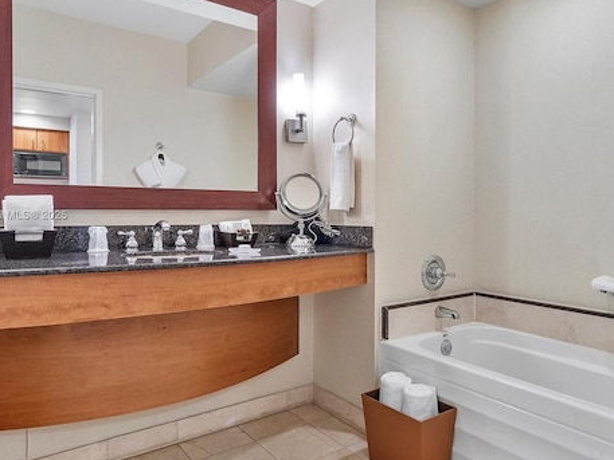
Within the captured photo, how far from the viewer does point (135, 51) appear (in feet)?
6.89

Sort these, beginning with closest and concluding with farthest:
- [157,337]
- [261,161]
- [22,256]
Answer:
[22,256], [157,337], [261,161]

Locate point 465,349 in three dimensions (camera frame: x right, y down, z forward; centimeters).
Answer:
(85, 64, 239)

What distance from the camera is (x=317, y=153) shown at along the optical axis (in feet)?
8.52

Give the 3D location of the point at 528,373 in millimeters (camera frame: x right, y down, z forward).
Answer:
(1096, 708, 2197)

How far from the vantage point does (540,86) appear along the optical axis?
90.5 inches

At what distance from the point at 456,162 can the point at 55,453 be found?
2.39m

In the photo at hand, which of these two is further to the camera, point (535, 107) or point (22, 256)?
point (535, 107)

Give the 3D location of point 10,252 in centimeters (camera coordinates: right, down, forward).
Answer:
(-106, 8, 166)

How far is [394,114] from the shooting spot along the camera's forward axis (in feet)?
7.46

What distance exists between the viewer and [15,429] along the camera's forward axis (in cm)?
183

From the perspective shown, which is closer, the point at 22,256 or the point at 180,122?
the point at 22,256

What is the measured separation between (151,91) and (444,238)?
67.3 inches

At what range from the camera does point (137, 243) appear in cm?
209

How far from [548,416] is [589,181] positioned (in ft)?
3.87

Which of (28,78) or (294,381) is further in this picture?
(294,381)

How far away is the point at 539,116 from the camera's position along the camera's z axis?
2311 mm

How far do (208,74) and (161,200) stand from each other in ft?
2.29

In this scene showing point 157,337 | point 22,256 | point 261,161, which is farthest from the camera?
point 261,161

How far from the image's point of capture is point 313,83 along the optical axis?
262 cm

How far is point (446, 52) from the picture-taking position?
98.1 inches

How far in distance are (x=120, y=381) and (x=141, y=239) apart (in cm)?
62

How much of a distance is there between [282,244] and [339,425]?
987 mm
